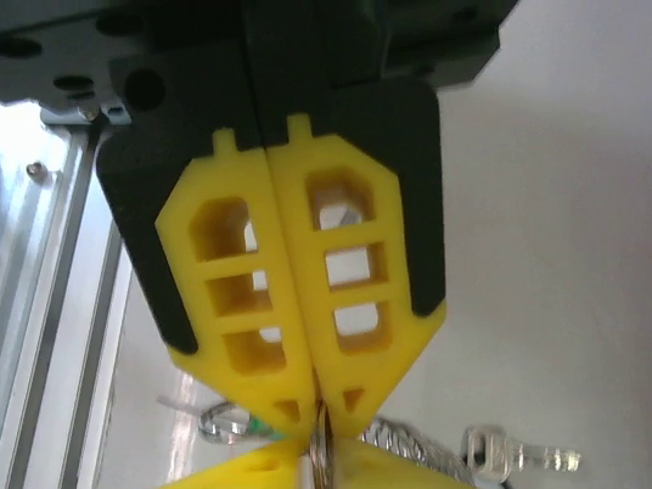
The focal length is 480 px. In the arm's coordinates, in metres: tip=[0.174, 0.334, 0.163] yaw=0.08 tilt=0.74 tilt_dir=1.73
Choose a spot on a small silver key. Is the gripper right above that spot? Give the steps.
Small silver key: at (520, 459)
Going straight down, the gripper lands at: (338, 438)
Offset right in the picture ≈ 0.087 m
Offset up in the picture ≈ -0.009 m
Picture right, in the arm's axes = (cos(yaw), sin(yaw)) = (cos(0.08), sin(0.08)) = (0.997, 0.080)
Picture up, in the arm's axes = (-sin(yaw), cos(yaw)) = (-0.080, 0.997)
Move = offset right · picture right + offset up · picture up = 0.087 · (0.997, 0.080) + (-0.009) · (-0.080, 0.997) = (0.087, -0.002) m
Target = tip + move = (0.174, 0.334) + (0.087, -0.002) = (0.261, 0.332) m
Distance to move = √(0.087² + (-0.002)²) = 0.087 m
Lined up (within 0.02 m)? 0.087 ≥ 0.02, so no
